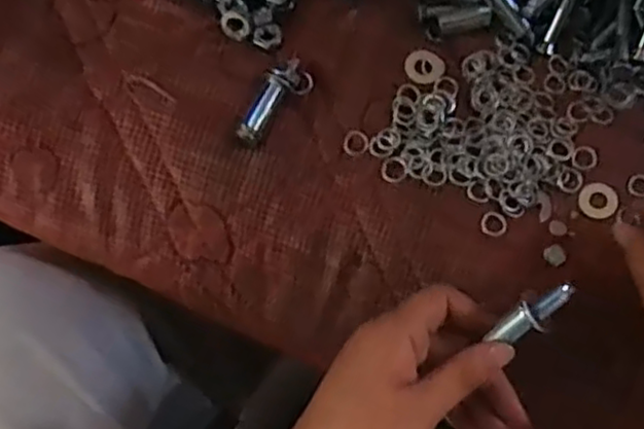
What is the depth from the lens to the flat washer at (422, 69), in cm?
41.5
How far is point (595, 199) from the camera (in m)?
0.398
